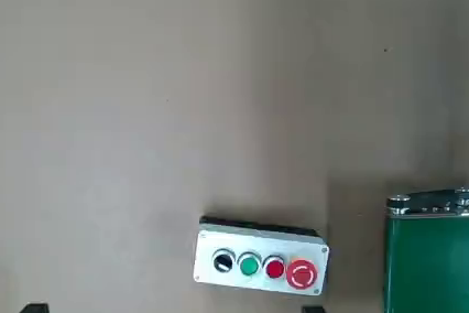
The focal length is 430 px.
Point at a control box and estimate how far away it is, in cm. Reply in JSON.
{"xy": [241, 255], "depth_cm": 55.3}
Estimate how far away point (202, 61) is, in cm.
57.6
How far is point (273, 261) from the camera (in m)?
0.55
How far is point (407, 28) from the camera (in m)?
0.57
